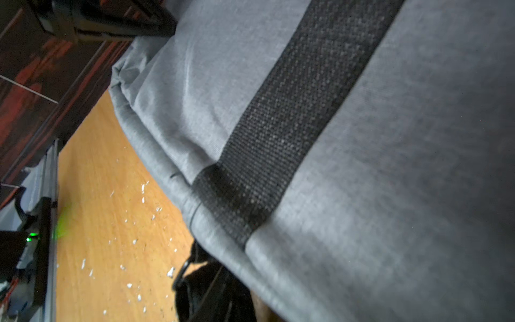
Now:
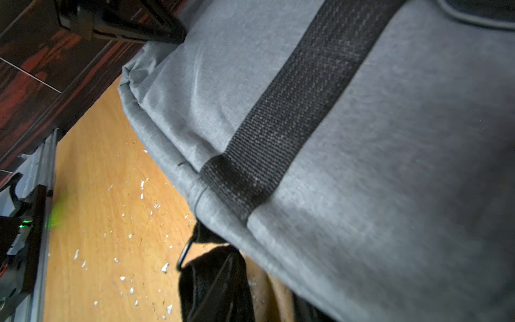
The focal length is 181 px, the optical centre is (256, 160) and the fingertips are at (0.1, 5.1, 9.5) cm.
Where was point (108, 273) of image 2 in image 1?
[115, 281]
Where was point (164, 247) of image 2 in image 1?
[169, 251]
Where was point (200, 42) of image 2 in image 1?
[190, 34]
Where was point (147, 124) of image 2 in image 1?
[139, 130]
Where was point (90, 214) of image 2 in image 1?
[94, 222]
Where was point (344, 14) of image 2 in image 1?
out of view
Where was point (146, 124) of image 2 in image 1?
[138, 130]
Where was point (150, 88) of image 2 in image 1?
[141, 88]
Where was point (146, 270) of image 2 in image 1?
[152, 276]
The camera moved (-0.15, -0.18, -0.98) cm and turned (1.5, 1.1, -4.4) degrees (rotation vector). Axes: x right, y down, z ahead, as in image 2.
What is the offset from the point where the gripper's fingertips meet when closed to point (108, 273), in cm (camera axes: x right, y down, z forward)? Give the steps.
Match in image 1: (115, 281)
Lens distortion: small, but non-square pixels can throw off triangulation
Depth ≈ 18.2 cm
Right of the camera ≈ -15.1 cm
Down from the camera ≈ 10.6 cm
Offset = (right, down, depth) - fingertips = (-15.1, 10.6, 18.2) - (0.1, 5.1, 9.5) = (-15.2, 5.5, 8.7) cm
Between the fingers? no
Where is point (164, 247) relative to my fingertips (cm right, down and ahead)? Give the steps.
Match in image 1: (169, 251)
Lens distortion: small
With the camera's turn undone = (169, 251) rotated by (-1.5, -1.1, 4.4) degrees = (156, 251)
Disparity in x = 156 - 164 = -8 px, too small to triangulate
Depth ≈ 16.4 cm
Right of the camera ≈ -8.4 cm
Down from the camera ≈ 7.4 cm
Offset = (right, down, depth) - fingertips = (-8.4, 7.4, 16.4) - (0.1, 5.1, 9.5) = (-8.5, 2.3, 6.9) cm
Between the fingers? no
